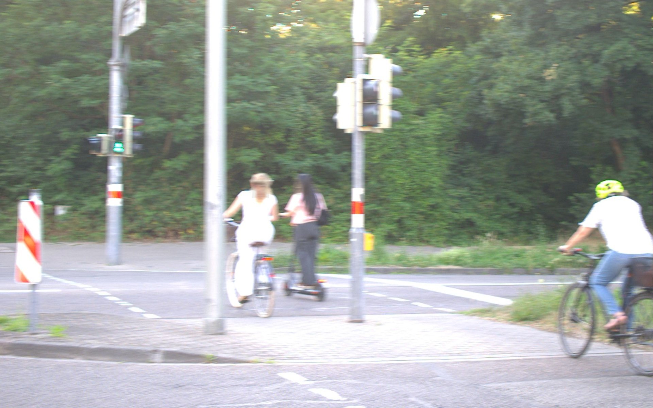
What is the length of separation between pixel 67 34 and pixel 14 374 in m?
21.2

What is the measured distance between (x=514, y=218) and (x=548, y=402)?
2566cm

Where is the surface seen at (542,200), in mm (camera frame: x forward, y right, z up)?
(35117, 6591, -4)

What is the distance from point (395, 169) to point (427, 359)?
20.7 metres

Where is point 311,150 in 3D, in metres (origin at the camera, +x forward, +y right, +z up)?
(31.93, -0.35, 1.34)

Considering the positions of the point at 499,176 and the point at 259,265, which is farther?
the point at 499,176

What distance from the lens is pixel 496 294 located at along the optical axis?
59.0 feet

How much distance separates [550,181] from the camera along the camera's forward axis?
35961 millimetres

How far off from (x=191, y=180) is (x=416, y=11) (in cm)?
1594

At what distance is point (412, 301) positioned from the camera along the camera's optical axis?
54.5 ft

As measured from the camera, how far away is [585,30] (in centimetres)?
3016

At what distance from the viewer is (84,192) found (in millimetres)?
32151

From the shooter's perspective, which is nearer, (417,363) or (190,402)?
(190,402)

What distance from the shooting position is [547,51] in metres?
30.4

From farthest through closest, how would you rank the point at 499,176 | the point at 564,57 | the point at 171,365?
1. the point at 499,176
2. the point at 564,57
3. the point at 171,365

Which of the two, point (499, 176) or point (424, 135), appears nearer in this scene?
point (424, 135)

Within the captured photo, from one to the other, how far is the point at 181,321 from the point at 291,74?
61.0 ft

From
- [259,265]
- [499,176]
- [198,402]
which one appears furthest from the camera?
[499,176]

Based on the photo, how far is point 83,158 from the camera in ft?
120

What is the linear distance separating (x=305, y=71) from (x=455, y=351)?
1917cm

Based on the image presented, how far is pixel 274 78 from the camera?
2972 cm

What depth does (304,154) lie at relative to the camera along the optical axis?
31.7m

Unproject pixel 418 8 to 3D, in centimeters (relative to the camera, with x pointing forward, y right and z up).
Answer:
(4573, 368, 745)
